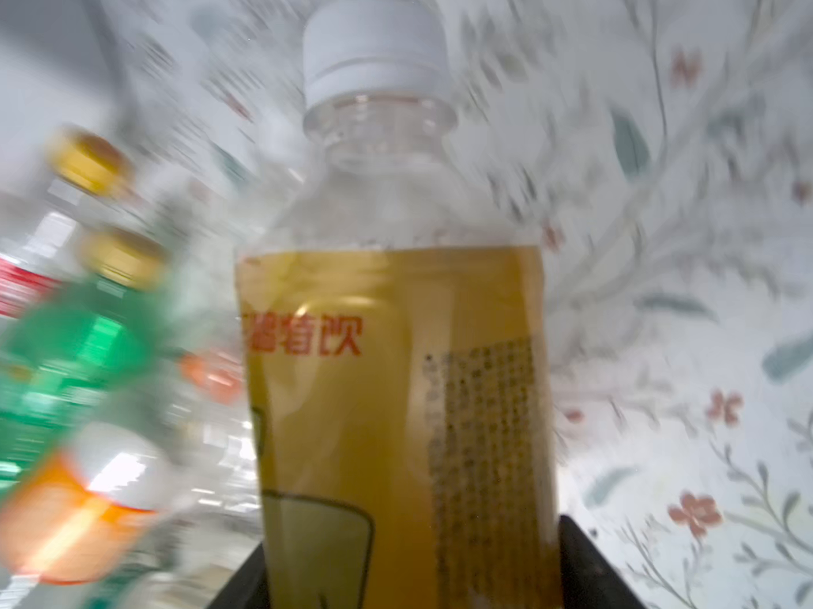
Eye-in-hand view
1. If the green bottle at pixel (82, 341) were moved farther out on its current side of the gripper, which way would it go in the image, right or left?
left
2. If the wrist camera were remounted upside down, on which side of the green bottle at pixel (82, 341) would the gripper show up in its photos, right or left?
left
